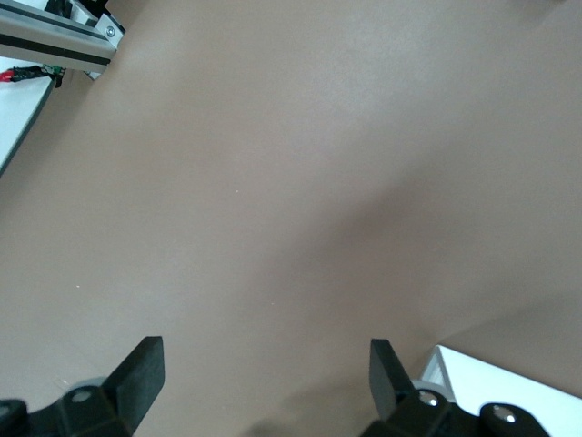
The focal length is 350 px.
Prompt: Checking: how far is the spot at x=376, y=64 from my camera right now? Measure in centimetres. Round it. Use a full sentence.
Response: The estimated depth of the spot at x=376, y=64 from the camera is 39 centimetres.

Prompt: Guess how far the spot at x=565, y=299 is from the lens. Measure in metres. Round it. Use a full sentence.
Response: The spot at x=565, y=299 has a depth from the camera of 0.42 metres.

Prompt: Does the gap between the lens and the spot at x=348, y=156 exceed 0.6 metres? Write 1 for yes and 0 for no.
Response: 0

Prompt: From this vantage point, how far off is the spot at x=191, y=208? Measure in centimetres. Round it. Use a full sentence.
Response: The spot at x=191, y=208 appears at a camera distance of 48 centimetres.

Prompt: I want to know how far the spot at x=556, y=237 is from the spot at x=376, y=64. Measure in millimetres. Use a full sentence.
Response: The segment joining the spot at x=556, y=237 and the spot at x=376, y=64 has a length of 284 millimetres.

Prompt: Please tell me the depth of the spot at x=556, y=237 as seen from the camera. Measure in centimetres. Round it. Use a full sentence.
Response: Seen from the camera, the spot at x=556, y=237 lies at a depth of 40 centimetres.

